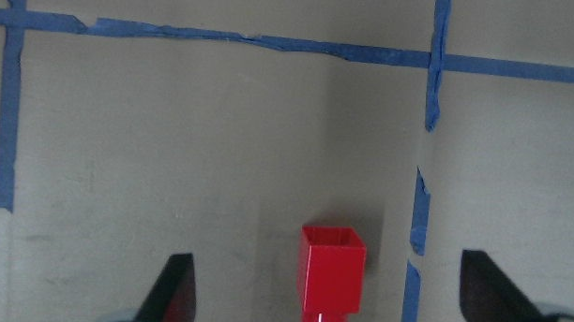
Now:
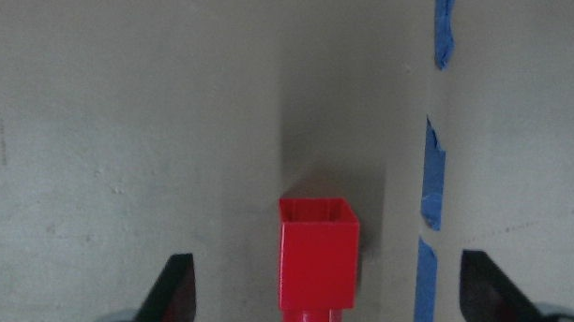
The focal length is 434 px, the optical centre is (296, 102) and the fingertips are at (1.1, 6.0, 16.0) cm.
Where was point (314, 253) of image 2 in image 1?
[331, 270]
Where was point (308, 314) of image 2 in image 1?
[323, 317]
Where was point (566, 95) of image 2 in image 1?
[523, 155]
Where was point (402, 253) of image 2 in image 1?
[394, 272]
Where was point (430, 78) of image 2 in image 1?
[421, 138]
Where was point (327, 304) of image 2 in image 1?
[338, 309]
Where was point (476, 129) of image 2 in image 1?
[454, 178]
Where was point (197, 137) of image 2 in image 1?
[242, 176]
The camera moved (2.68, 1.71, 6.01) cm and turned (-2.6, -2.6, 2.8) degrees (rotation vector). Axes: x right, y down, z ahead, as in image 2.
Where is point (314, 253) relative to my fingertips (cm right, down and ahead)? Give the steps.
Same point in image 1: (331, 270)
Lens distortion: small
With the camera's turn undone = (331, 270) rotated by (2.6, 2.6, -2.8) degrees = (358, 246)
Disparity in x = 358 - 314 = 44 px
Pixels from centre = 358 - 296 = 62 px
Depth = (focal length · move right - pixels from centre · move ahead) / disparity = (434 · 2.68 - 62 · 6.01) / 44 = (1163.12 - 372.62) / 44 = 790.5 / 44 = 18.0 cm
Right of the camera = (x - centre x) · depth / focal length = (314 - 296) · 18.0 / 434 = 0.7 cm
Down from the camera = (y - centre y) · depth / focal length = (253 - 102) · 18.0 / 434 = 6.3 cm
Offset = (right, down, depth) - fingertips = (0.7, 6.3, 18.0) - (1.1, 6.0, 16.0) = (-0.4, 0.3, 2.0) cm
Is that point where the fingertips would close? no
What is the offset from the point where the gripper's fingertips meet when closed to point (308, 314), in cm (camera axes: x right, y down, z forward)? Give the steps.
Same point in image 1: (323, 317)
Lens distortion: small
With the camera's turn undone = (323, 317) rotated by (2.6, 2.6, -2.8) degrees = (352, 292)
Disparity in x = 352 - 308 = 44 px
Pixels from centre = 352 - 296 = 56 px
Depth = (focal length · move right - pixels from centre · move ahead) / disparity = (434 · 2.68 - 56 · 6.01) / 44 = (1163.12 - 336.56) / 44 = 826.56 / 44 = 18.8 cm
Right of the camera = (x - centre x) · depth / focal length = (308 - 296) · 18.8 / 434 = 0.5 cm
Down from the camera = (y - centre y) · depth / focal length = (314 - 102) · 18.8 / 434 = 9.2 cm
Offset = (right, down, depth) - fingertips = (0.5, 9.2, 18.8) - (1.1, 6.0, 16.0) = (-0.6, 3.2, 2.8) cm
Is that point where the fingertips would close? no
